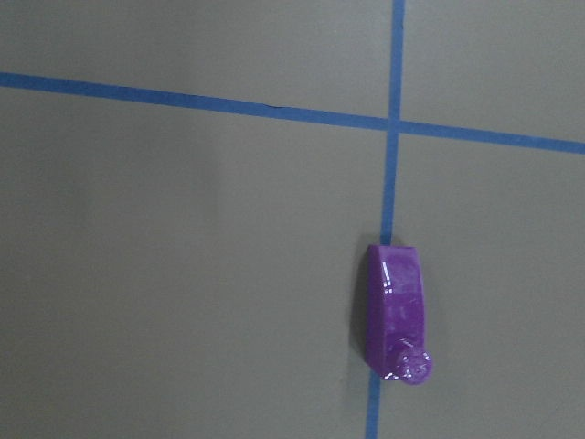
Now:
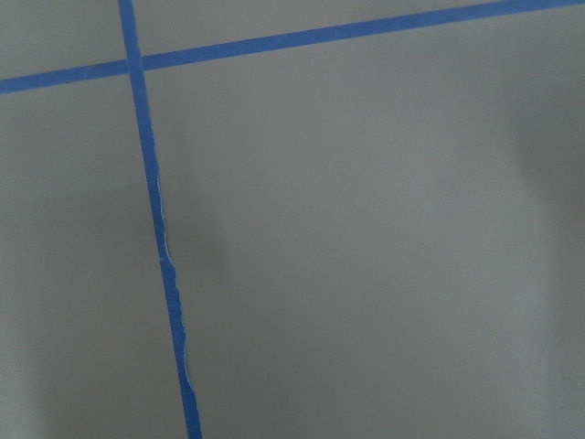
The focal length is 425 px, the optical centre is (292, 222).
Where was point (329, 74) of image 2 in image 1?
[30, 121]
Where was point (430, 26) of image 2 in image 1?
[143, 103]
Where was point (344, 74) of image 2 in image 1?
[45, 125]
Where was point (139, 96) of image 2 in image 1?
out of view
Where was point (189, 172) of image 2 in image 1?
out of view
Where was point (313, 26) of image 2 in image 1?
[25, 71]
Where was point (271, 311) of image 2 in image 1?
out of view
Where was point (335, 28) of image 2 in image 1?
[48, 79]
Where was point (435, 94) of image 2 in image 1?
[132, 167]
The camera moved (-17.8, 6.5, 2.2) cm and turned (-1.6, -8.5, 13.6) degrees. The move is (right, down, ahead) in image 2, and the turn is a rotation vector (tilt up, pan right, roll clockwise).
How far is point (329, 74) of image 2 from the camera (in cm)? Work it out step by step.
Match in image 1: (30, 121)
Lens distortion: small
Without the rotation = (30, 121) rotated by (1.6, 8.5, -13.6) degrees = (93, 170)
Shift in x = 93 - 329 = -236 px
Pixels from centre = 93 - 292 = -199 px
Depth = (focal length * move right - pixels from centre * move ahead) / shift = (425 * (-17.8) - (-199) * 2.2) / (-236) = (-7565 - (-437.8)) / (-236) = -7127.2 / (-236) = 30.2 cm
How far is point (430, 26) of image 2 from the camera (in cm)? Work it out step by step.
Match in image 1: (143, 103)
Lens distortion: small
Without the rotation = (143, 103) rotated by (1.6, 8.5, -13.6) degrees = (186, 126)
Shift in x = 186 - 430 = -244 px
Pixels from centre = 186 - 292 = -106 px
Depth = (focal length * move right - pixels from centre * move ahead) / shift = (425 * (-17.8) - (-106) * 2.2) / (-244) = (-7565 - (-233.2)) / (-244) = -7331.8 / (-244) = 30.0 cm
